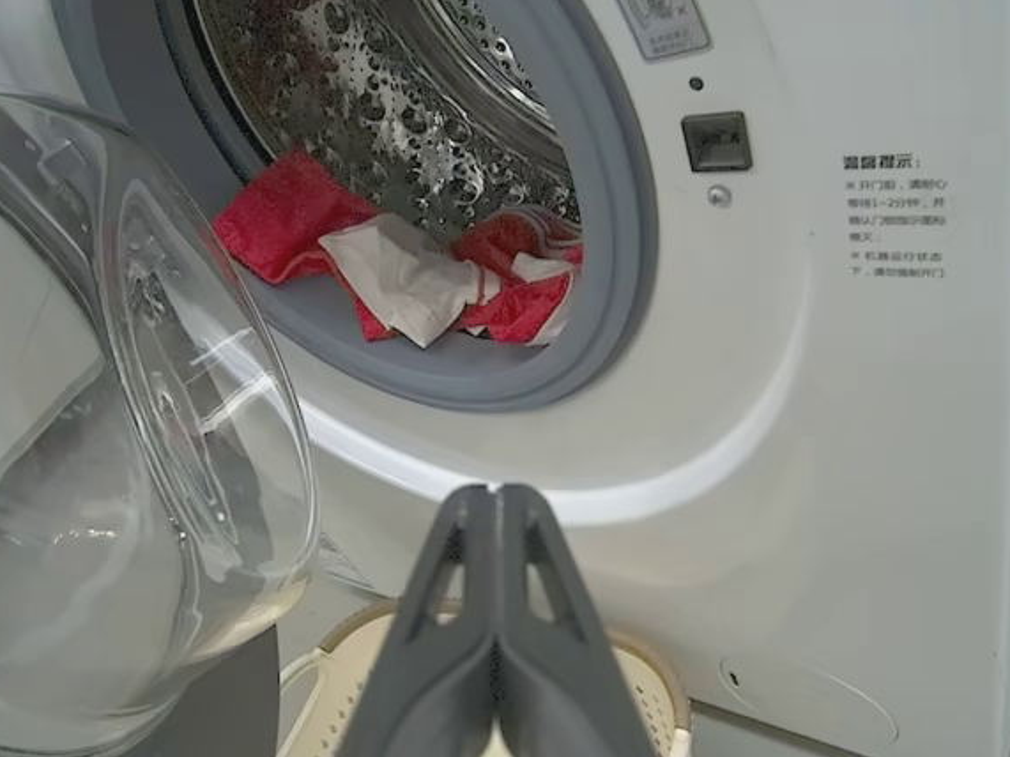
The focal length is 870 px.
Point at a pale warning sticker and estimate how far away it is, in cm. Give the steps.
Location: (897, 191)
Endpoints: (894, 153), (901, 280)
Size in pixels = √((901 - 894)² + (280 - 153)²) = 127 px
Physical size ≈ 3.8 cm
Distance from the camera = focal length × physical size / size in pixels = 870 × 3.8 / 127 = 26.0 cm
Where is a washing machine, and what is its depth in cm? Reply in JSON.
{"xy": [724, 23], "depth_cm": 24.4}
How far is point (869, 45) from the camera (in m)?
0.221
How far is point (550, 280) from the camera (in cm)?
43.6
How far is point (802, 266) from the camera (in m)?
0.284
